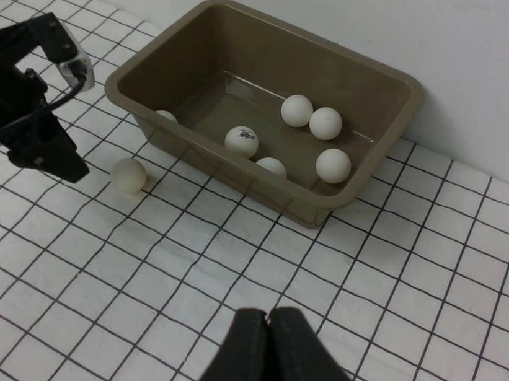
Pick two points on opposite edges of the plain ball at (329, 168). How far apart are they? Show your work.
Actual span ≈ 4.0 cm
Edge pixels: (321, 178), (345, 153)
Apparent span = sqrt((345 - 321)^2 + (178 - 153)^2) = 35 px
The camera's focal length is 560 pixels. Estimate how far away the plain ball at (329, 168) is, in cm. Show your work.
Distance from the camera = focal length * actual span / apparent span = 560 * 4.0 / 35 = 64.0 cm
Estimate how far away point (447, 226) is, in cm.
64.0
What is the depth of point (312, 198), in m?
0.544
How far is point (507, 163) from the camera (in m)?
0.666
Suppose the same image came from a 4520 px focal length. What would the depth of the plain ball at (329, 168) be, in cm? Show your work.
Distance from the camera = focal length * actual span / apparent span = 4520 * 4.0 / 35 = 516.6 cm
